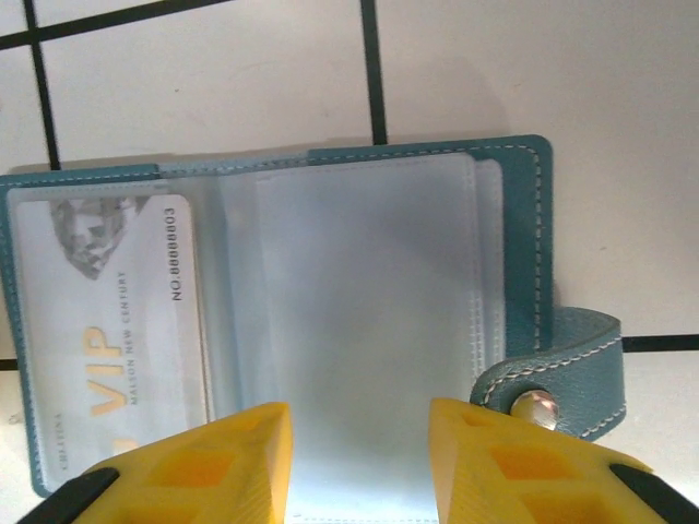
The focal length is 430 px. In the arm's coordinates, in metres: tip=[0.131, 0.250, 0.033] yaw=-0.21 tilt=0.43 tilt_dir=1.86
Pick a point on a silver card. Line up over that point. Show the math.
Silver card: pixel (110, 317)
Where the gripper would land: (374, 391)
Error right in the picture ≈ -0.072 m
Error up in the picture ≈ 0.018 m
Picture right, in the arm's axes = (cos(yaw), sin(yaw)) = (cos(-0.21), sin(-0.21)) = (0.978, -0.208)
Picture up, in the arm's axes = (-sin(yaw), cos(yaw)) = (0.208, 0.978)
Move = error right · picture right + error up · picture up = -0.072 · (0.978, -0.208) + 0.018 · (0.208, 0.978) = (-0.067, 0.033) m
New position = tip + move = (0.131, 0.250) + (-0.067, 0.033) = (0.064, 0.283) m
Distance to move = √((-0.067)² + 0.033²) = 0.075 m
Lined up before moving (within 0.02 m)? 0.075 ≥ 0.02, so no
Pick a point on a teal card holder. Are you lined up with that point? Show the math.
Teal card holder: pixel (329, 317)
Where the gripper would land: (374, 391)
Error right in the picture ≈ -0.011 m
Error up in the picture ≈ 0.019 m
Picture right, in the arm's axes = (cos(yaw), sin(yaw)) = (cos(-0.21), sin(-0.21)) = (0.978, -0.208)
Picture up, in the arm's axes = (-sin(yaw), cos(yaw)) = (0.208, 0.978)
Move = error right · picture right + error up · picture up = -0.011 · (0.978, -0.208) + 0.019 · (0.208, 0.978) = (-0.007, 0.021) m
New position = tip + move = (0.131, 0.250) + (-0.007, 0.021) = (0.124, 0.271) m
Distance to move = √((-0.007)² + 0.021²) = 0.022 m
Lined up (within 0.02 m)? 0.022 ≥ 0.02, so no
